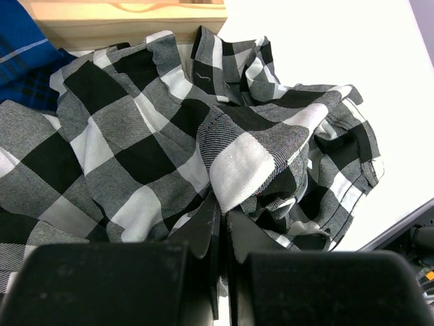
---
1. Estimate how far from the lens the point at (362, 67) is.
roughly 0.465 m
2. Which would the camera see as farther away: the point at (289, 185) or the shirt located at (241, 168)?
the point at (289, 185)
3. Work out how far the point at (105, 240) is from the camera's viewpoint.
roughly 0.224 m
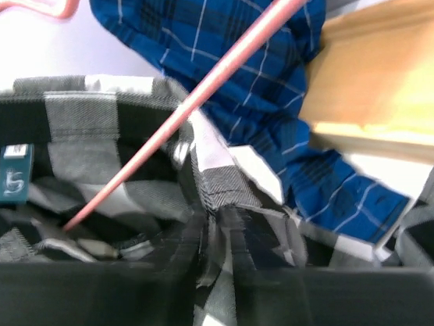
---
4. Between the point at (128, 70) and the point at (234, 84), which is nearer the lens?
the point at (234, 84)
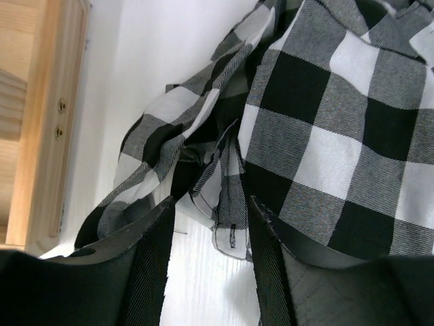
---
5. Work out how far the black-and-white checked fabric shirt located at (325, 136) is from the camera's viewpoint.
roughly 0.169 m
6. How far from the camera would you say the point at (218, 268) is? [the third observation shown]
roughly 0.262 m
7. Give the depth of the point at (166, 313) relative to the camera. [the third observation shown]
roughly 0.257 m
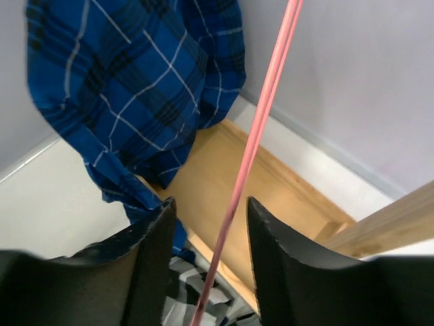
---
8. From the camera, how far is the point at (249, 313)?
roughly 0.440 m
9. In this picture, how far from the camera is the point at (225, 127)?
roughly 0.588 m
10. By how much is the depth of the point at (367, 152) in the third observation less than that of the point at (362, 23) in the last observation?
0.215 m
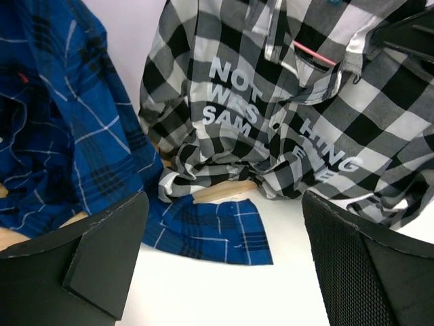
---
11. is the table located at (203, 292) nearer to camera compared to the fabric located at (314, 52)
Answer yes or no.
no
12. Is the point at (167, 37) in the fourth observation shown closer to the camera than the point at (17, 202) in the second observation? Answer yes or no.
no
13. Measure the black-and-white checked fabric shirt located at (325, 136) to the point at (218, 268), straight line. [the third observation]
roughly 0.167 m
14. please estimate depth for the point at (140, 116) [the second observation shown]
roughly 0.176 m
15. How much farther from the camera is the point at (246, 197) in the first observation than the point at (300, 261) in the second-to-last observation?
0.052 m
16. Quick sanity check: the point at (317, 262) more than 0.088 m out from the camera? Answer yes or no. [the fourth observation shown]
no
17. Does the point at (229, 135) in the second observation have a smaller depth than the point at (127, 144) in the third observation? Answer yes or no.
no
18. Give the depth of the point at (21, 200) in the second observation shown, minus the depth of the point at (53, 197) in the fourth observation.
-0.391 m
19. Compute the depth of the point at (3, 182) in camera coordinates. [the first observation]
roughly 0.197 m
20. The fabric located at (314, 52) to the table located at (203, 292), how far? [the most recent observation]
roughly 0.384 m
